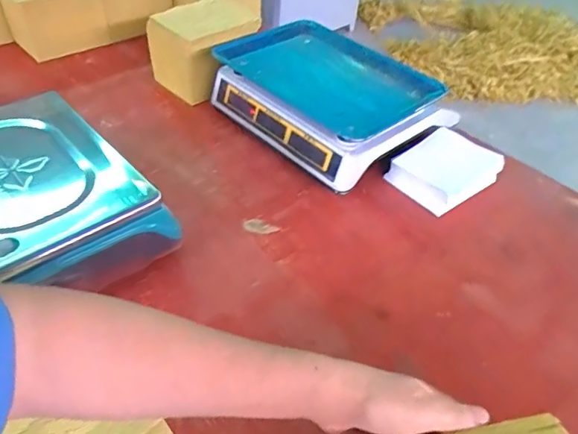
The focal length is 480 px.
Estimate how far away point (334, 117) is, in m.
0.765
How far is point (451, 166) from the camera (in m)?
0.735
